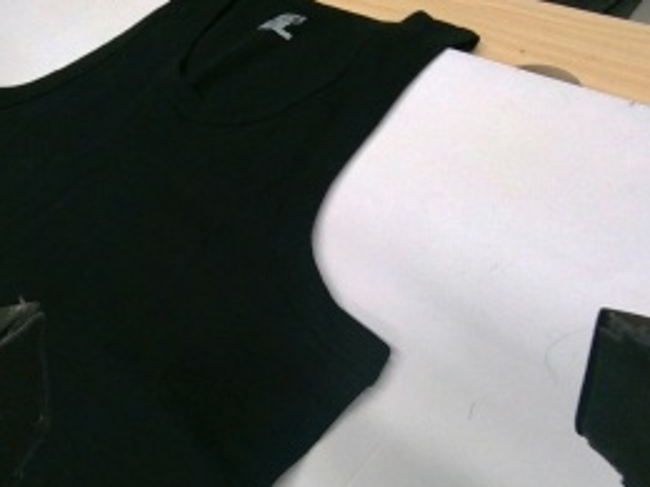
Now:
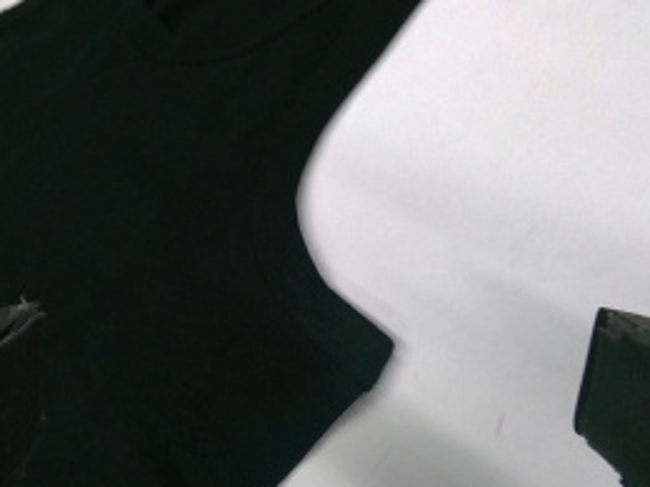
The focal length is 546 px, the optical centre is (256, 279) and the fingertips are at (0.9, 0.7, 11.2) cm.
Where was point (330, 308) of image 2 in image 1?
[339, 321]
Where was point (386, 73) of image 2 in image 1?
[380, 141]
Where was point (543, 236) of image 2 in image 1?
[504, 271]
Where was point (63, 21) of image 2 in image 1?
[108, 84]
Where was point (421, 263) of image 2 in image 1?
[409, 289]
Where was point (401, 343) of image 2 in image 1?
[395, 350]
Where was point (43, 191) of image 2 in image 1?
[98, 224]
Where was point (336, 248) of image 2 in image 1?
[342, 276]
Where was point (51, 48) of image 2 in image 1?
[98, 106]
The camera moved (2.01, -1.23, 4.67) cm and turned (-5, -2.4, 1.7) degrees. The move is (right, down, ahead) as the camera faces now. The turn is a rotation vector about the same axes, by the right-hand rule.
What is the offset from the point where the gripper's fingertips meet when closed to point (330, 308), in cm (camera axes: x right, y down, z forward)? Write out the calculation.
Same point in image 1: (339, 321)
Lens distortion: small
Corrected for the turn = (339, 321) rotated by (5, 2.4, -1.7) degrees = (363, 271)
Parallax in y = 271 - 308 = -37 px
Pixels from centre = 271 - 279 = -8 px
Depth = (focal length · move down - pixels from centre · move ahead) / parallax = (546 · (-1.23) - (-8) · 4.67) / (-37) = (-671.58 - (-37.36)) / (-37) = -634.22 / (-37) = 17.1 cm
Right of the camera = (x - centre x) · depth / focal length = (330 - 256) · 17.1 / 546 = 2.3 cm
Down from the camera = (y - centre y) · depth / focal length = (308 - 279) · 17.1 / 546 = 0.9 cm
From the fingertips = (right, down, depth) - fingertips = (2.3, 0.9, 17.1) - (0.9, 0.7, 11.2) = (1.4, 0.2, 5.9) cm
Between the fingers? no
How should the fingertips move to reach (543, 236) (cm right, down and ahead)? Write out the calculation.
Same point in image 1: (504, 271)
Lens distortion: small
Corrected for the turn = (504, 271) rotated by (5, 2.4, -1.7) degrees = (533, 215)
Parallax in y = 215 - 236 = -21 px
Pixels from centre = 215 - 279 = -64 px
Depth = (focal length · move down - pixels from centre · move ahead) / parallax = (546 · (-1.23) - (-64) · 4.67) / (-21) = (-671.58 - (-298.88)) / (-21) = -372.7 / (-21) = 17.7 cm
Right of the camera = (x - centre x) · depth / focal length = (543 - 256) · 17.7 / 546 = 9.3 cm
Down from the camera = (y - centre y) · depth / focal length = (236 - 279) · 17.7 / 546 = -1.4 cm
From the fingertips = (right, down, depth) - fingertips = (9.3, -1.4, 17.7) - (0.9, 0.7, 11.2) = (8.4, -2.1, 6.5) cm
Between the fingers? no
